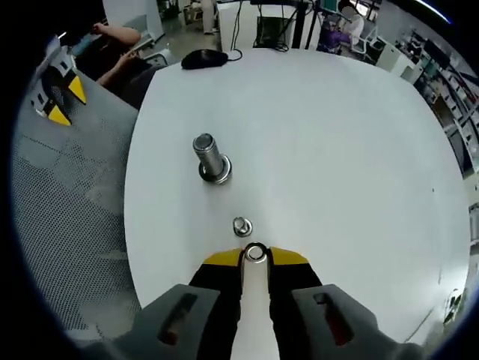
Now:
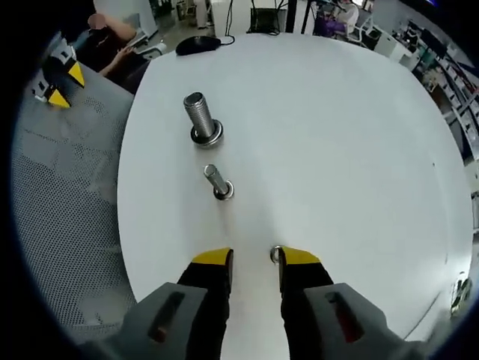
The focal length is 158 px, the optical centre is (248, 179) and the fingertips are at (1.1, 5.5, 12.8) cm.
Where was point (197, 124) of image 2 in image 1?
[205, 162]
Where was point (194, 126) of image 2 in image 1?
[202, 163]
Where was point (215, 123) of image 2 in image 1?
[223, 159]
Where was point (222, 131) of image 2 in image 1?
[230, 168]
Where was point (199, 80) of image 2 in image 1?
[205, 98]
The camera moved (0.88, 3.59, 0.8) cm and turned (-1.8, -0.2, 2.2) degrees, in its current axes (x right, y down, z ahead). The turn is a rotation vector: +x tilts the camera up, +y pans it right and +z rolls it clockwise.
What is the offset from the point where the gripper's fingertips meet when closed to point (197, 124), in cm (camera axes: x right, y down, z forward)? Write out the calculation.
Match in image 1: (205, 162)
Lens distortion: too large to triangulate
Estimated depth ≈ 14.4 cm
Right of the camera ≈ -5.1 cm
Down from the camera ≈ -5.4 cm
From the fingertips = (right, down, depth) - fingertips = (-5.1, -5.4, 14.4) - (1.1, 5.5, 12.8) = (-6.2, -10.9, 1.6) cm
Between the fingers? no
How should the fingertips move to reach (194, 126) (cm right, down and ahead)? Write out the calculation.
Match in image 1: (202, 163)
Lens distortion: too large to triangulate
Estimated depth ≈ 14.8 cm
Right of the camera ≈ -5.4 cm
Down from the camera ≈ -5.4 cm
From the fingertips = (right, down, depth) - fingertips = (-5.4, -5.4, 14.8) - (1.1, 5.5, 12.8) = (-6.5, -10.9, 2.0) cm
Between the fingers? no
